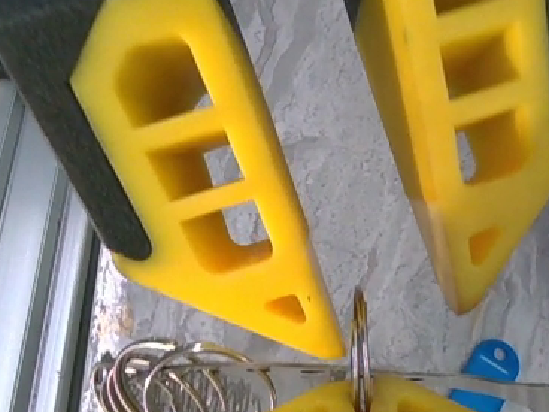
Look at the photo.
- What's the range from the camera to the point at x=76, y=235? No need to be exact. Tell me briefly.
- 298 mm.
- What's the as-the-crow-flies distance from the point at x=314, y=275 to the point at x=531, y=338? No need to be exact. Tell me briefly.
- Around 218 mm.
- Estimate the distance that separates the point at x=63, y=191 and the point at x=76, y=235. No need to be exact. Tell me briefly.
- Estimated: 26 mm.
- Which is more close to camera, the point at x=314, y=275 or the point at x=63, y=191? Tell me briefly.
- The point at x=314, y=275.
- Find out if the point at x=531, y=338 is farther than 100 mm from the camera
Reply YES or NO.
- YES.
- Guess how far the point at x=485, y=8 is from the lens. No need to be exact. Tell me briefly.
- 73 mm from the camera.
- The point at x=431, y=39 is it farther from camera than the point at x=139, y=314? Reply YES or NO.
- NO.
